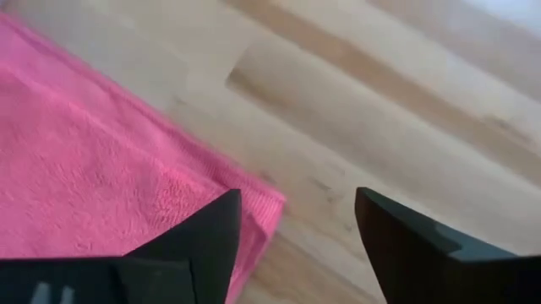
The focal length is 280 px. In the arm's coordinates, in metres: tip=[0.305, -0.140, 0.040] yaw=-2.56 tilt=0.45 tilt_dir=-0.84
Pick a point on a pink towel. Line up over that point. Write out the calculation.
Pink towel: at (110, 176)
Spot straight below the gripper: (299, 192)
Error right in the picture ≈ -0.115 m
Error up in the picture ≈ 0.010 m
Picture right, in the arm's axes = (cos(yaw), sin(yaw)) = (cos(-2.56), sin(-2.56)) = (-0.836, -0.549)
Picture up, in the arm's axes = (-sin(yaw), cos(yaw)) = (0.549, -0.836)
Move = error right × picture right + error up × picture up = -0.115 × (-0.836, -0.549) + 0.010 × (0.549, -0.836) = (0.102, 0.055) m
New position = tip + move = (0.305, -0.140) + (0.102, 0.055) = (0.407, -0.085) m
Distance to move = √(0.102² + 0.055²) = 0.116 m
Lined up before the move (within 0.02 m)? 0.116 ≥ 0.02, so no
